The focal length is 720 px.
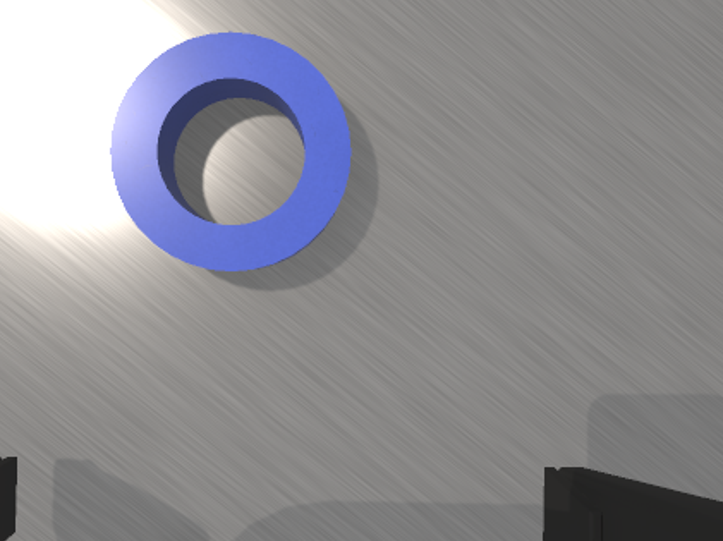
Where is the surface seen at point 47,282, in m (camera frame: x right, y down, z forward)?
(-0.076, 0.003, 0.171)

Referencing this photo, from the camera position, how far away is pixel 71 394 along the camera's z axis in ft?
0.563

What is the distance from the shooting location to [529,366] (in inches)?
7.05

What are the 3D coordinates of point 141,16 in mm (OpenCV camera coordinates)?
(-53, -62, 171)

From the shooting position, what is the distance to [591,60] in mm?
179

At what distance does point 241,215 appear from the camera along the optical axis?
174 mm

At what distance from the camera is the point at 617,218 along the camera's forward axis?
0.590 feet

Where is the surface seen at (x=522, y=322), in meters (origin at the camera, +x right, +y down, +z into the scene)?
(0.040, 0.013, 0.179)

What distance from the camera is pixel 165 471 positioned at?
6.82 inches

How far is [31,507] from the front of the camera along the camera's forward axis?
0.171 m

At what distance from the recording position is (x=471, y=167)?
0.177 metres

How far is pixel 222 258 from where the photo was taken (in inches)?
6.09
